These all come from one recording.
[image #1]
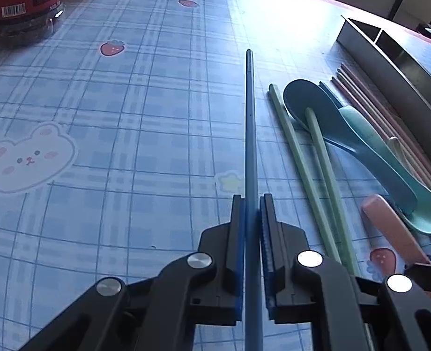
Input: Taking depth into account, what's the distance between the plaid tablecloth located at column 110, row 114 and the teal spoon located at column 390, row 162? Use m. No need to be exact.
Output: 0.22 meters
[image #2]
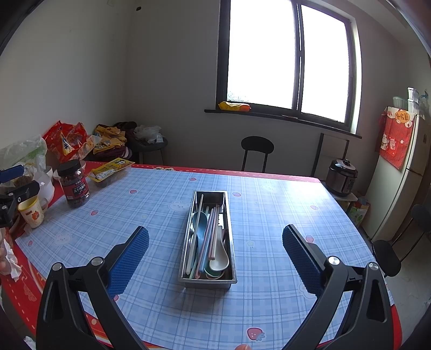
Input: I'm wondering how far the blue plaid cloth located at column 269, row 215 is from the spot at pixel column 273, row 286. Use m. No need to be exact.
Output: 0.22 meters
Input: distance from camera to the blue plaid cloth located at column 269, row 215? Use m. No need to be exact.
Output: 0.45 meters
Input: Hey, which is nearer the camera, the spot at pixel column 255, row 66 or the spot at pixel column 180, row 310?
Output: The spot at pixel column 180, row 310
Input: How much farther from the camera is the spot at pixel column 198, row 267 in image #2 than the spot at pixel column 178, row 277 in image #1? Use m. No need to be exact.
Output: 0.18 meters
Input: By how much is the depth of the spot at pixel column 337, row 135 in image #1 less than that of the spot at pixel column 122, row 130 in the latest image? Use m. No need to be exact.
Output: 0.88 meters
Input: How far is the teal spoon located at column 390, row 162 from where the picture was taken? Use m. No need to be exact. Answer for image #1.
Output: 0.20 meters
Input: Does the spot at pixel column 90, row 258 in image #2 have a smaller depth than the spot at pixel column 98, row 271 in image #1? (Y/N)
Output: N
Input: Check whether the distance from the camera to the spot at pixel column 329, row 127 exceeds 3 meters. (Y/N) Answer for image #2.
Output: N
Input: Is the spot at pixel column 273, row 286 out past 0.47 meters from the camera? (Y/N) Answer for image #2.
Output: N
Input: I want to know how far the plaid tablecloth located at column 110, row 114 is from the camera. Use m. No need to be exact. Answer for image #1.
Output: 0.20 meters
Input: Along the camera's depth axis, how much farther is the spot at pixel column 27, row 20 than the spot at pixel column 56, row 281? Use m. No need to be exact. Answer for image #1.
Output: 0.08 meters
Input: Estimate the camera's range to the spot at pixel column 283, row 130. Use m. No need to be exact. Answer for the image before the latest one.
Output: 0.23 meters
